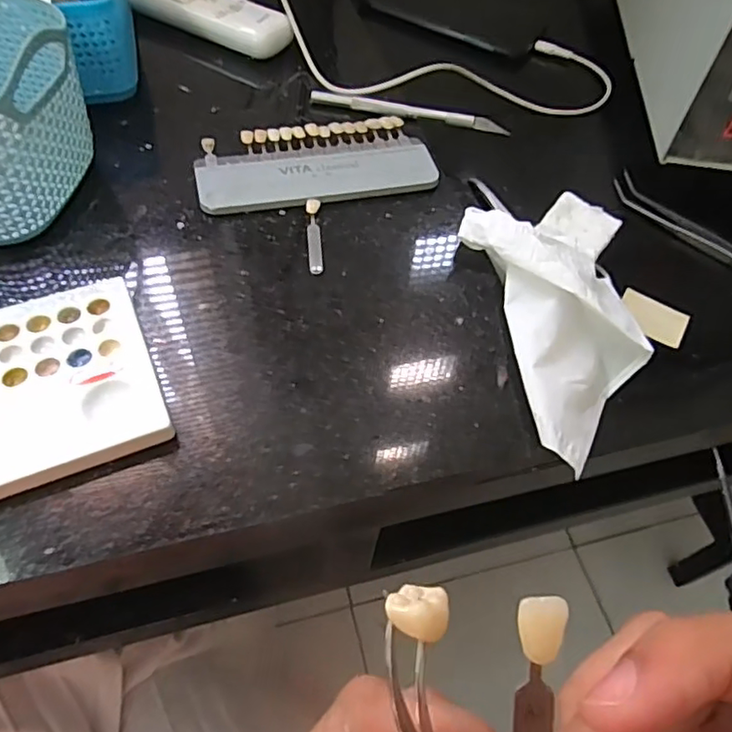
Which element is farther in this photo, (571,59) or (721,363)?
(571,59)

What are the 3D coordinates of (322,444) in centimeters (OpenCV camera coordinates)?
(-2.0, 3.6, 26.8)

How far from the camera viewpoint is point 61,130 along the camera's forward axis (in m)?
0.316

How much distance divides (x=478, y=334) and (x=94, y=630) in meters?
0.269

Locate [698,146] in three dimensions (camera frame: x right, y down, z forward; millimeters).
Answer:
(224, -148, 393)

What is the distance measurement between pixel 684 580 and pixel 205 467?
40.46 inches

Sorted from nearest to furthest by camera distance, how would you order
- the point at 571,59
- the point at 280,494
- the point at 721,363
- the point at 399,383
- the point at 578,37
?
the point at 280,494 → the point at 399,383 → the point at 721,363 → the point at 571,59 → the point at 578,37

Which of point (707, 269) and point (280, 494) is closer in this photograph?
point (280, 494)

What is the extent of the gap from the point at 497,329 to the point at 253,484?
0.150 metres

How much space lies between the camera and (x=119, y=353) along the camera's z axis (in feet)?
0.902

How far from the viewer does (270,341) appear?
29.7 cm

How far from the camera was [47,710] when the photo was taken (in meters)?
0.367

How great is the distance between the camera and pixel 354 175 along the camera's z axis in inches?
14.60

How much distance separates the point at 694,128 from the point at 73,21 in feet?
1.300

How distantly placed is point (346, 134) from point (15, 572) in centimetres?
31.4

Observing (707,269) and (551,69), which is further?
(551,69)

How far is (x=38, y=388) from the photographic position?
0.856ft

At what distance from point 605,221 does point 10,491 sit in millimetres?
376

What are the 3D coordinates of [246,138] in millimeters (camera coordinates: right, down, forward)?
(-77, -148, 381)

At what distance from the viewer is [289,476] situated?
0.844 feet

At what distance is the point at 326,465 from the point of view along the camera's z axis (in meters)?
0.262

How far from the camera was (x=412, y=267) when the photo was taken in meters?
0.333

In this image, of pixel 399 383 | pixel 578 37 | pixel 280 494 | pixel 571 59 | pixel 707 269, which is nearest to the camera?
pixel 280 494
